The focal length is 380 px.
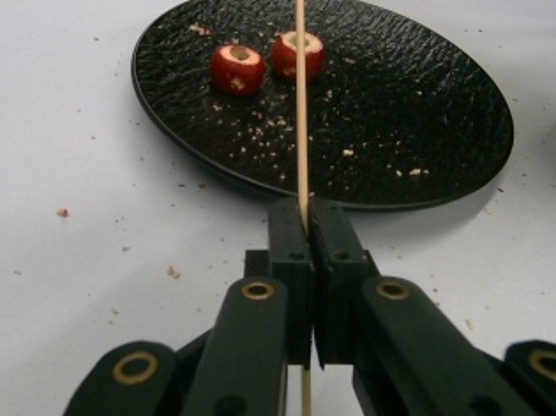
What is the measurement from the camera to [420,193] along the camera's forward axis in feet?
0.543

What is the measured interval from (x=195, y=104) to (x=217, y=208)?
5.7 centimetres

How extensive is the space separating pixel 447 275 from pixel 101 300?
13.9 centimetres

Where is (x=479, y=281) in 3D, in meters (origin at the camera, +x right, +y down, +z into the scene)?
(0.086, 0.031, 0.166)

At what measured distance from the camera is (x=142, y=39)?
20.6 cm

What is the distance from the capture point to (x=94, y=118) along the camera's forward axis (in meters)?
0.194

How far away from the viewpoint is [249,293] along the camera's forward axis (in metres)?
0.072

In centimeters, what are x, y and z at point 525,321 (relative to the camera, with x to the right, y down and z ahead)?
(9.9, 4.6, 15.6)

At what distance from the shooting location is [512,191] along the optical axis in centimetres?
20.7

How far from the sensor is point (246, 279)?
76 mm

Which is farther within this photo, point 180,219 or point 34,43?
point 34,43

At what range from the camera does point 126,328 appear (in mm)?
129

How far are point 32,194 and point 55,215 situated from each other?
1.7 centimetres

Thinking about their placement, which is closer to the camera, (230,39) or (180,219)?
(180,219)

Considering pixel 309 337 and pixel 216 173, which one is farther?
pixel 216 173

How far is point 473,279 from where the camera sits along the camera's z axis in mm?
166

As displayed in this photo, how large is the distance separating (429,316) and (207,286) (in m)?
0.096

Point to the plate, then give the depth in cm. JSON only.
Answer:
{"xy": [420, 111], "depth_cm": 22.5}

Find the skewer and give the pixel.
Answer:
(299,103)
